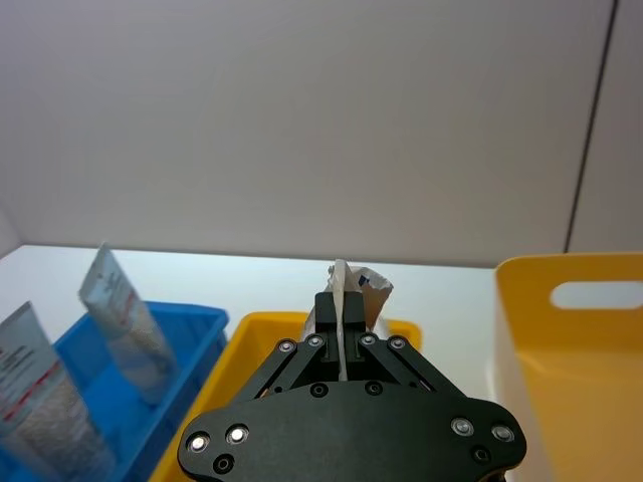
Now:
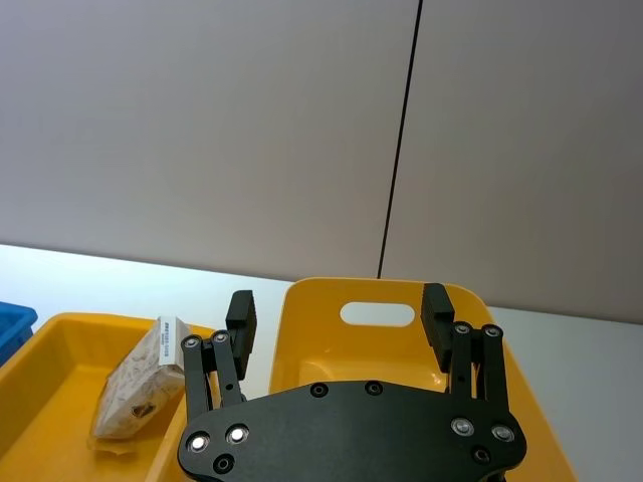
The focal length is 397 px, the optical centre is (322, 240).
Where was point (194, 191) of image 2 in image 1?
[351, 178]
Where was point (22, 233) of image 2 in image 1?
[185, 240]
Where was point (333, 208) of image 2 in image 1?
[513, 177]
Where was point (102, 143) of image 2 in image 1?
[257, 140]
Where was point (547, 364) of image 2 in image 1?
out of view
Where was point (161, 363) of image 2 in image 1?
hidden
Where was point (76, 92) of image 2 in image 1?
[232, 93]
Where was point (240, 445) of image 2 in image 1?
on the gripper
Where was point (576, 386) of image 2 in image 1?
out of view
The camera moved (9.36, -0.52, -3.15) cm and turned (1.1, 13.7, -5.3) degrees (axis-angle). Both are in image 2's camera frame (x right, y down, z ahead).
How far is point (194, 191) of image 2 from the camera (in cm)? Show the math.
Match in image 1: (351, 178)
Lens distortion: small
Corrected for the turn = (351, 178) rotated by (-1.1, -13.7, 5.3) degrees = (261, 184)
Parallax in x = 261 - 194 = 67 px
Pixels from centre = 261 - 322 = -61 px
Depth = (focal length · move right - pixels from centre · move ahead) / parallax = (397 · 9.36 - (-61) · (-3.15)) / 67 = (3715.92 - 192.15) / 67 = 3523.77 / 67 = 52.6 cm
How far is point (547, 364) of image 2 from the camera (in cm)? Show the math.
Match in image 1: out of view, so can't triangulate
Depth ≈ 48.0 cm
